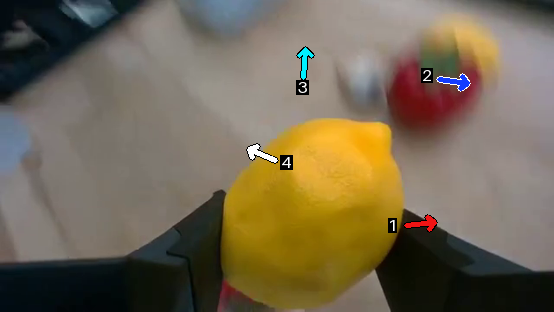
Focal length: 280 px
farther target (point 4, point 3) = point 3
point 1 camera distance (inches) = 9
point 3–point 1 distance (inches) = 9
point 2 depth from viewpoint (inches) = 8
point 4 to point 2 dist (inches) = 8
